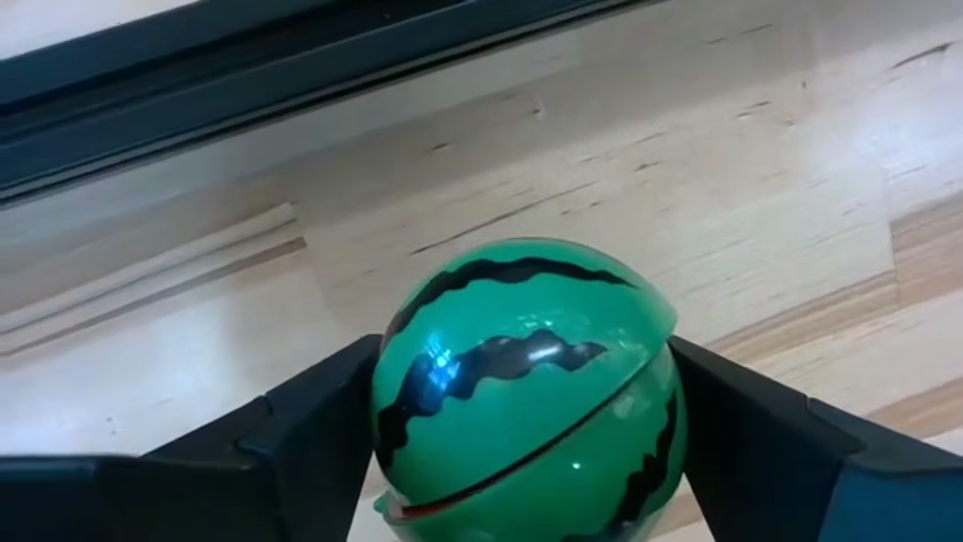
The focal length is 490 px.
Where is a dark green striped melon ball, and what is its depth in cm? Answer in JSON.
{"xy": [533, 325], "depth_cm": 7.4}
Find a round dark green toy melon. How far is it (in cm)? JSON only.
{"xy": [530, 404], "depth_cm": 7.3}
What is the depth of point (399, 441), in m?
0.077
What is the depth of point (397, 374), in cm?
7.9
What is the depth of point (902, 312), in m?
0.134
